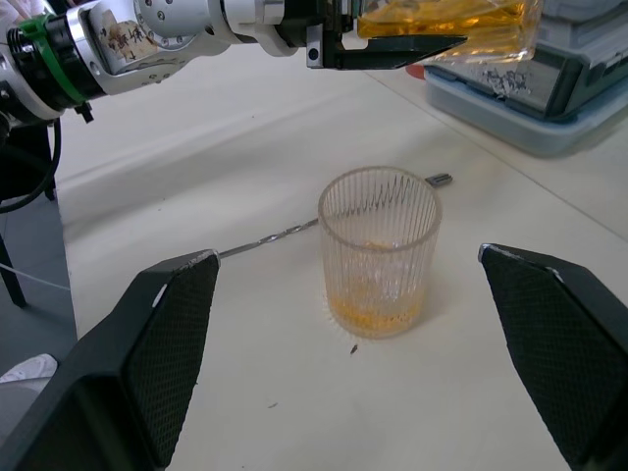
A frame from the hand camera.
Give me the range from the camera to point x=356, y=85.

The camera is 48.6cm from point x=356, y=85.

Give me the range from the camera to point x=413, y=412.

The camera is 22.2cm from point x=413, y=412.

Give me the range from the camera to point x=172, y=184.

The camera is 38.0cm from point x=172, y=184.

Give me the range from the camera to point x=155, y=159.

The camera is 40.9cm from point x=155, y=159.

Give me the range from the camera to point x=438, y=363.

The camera is 24.0cm from point x=438, y=363.

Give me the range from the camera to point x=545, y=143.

The camera is 35.0cm from point x=545, y=143.

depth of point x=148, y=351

About 6.3cm from the camera.

